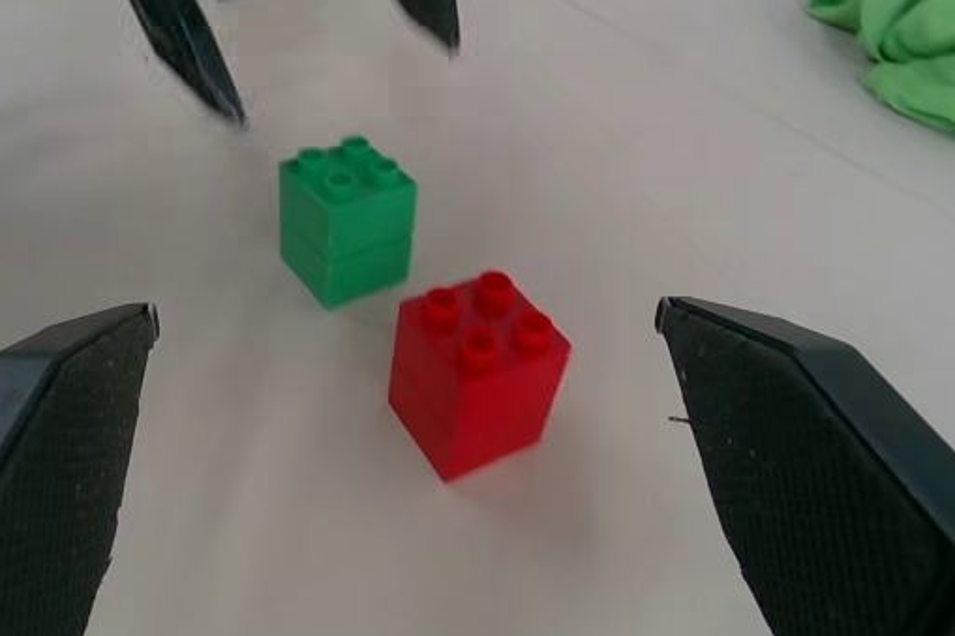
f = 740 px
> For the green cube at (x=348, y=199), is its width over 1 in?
Yes.
